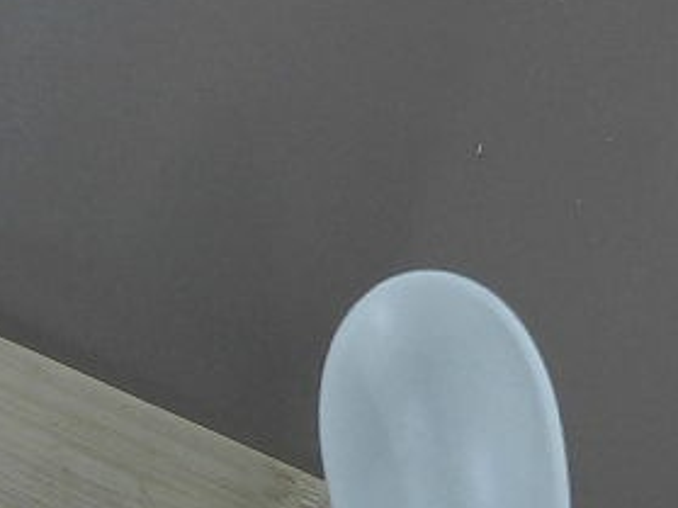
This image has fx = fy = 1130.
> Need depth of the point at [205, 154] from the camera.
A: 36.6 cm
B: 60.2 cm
A: 36.6 cm
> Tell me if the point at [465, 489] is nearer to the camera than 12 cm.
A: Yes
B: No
B: No
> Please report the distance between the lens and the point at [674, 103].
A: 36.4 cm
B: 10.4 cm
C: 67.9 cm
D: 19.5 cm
A: 36.4 cm
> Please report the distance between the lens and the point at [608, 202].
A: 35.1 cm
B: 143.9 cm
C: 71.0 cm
A: 35.1 cm
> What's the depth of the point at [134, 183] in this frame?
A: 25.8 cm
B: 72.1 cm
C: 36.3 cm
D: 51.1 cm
C: 36.3 cm
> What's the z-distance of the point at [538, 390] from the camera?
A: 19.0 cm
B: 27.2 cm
A: 19.0 cm
